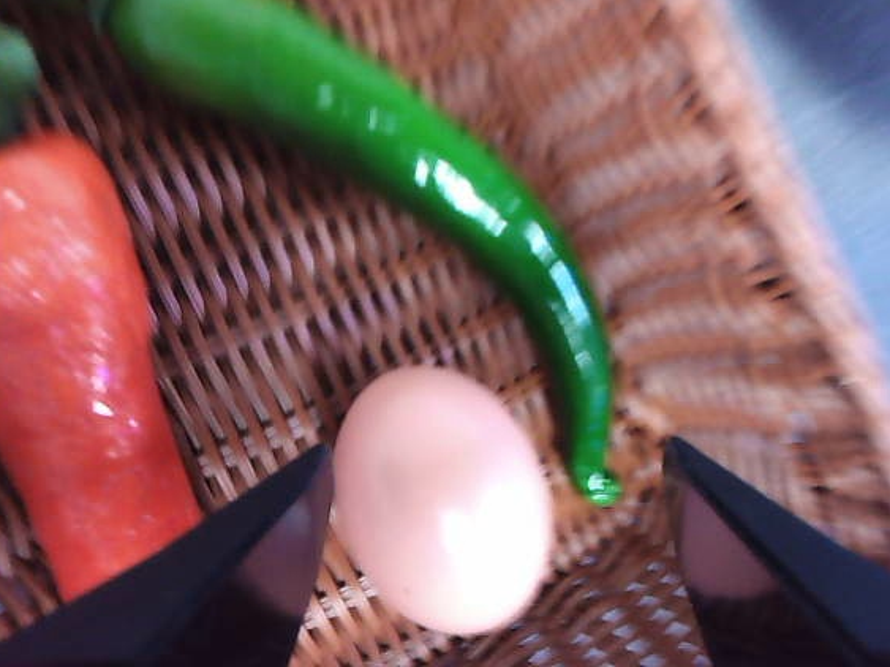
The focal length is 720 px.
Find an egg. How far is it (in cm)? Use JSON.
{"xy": [441, 489], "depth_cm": 14.3}
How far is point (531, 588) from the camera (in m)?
0.153
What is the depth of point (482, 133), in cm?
19.0
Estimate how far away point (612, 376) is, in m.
0.181
